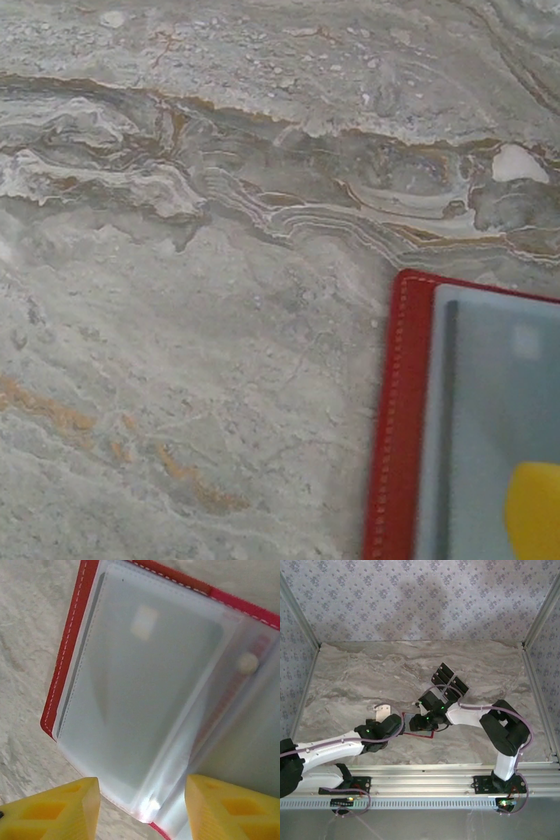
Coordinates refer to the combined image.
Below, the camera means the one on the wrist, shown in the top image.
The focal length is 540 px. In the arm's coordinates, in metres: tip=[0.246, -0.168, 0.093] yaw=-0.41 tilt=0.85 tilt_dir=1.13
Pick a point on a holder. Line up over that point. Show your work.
Holder: at (497, 442)
Going straight down, the gripper lands at: (225, 506)
Error right in the picture: about 0.087 m
Error up in the picture: about 0.019 m
Picture right, in the arm's axes = (cos(yaw), sin(yaw)) = (cos(-0.41), sin(-0.41)) = (0.917, -0.399)
Picture up, in the arm's axes = (-sin(yaw), cos(yaw)) = (0.399, 0.917)
Move = error right * picture right + error up * picture up = 0.087 * (0.917, -0.399) + 0.019 * (0.399, 0.917) = (0.087, -0.017) m
Target = tip + move = (0.246, -0.168) + (0.087, -0.017) = (0.333, -0.185) m
Distance to move = sqrt(0.087^2 + (-0.017)^2) = 0.089 m
Lined up before the move (within 0.02 m)? 0.089 >= 0.02, so no
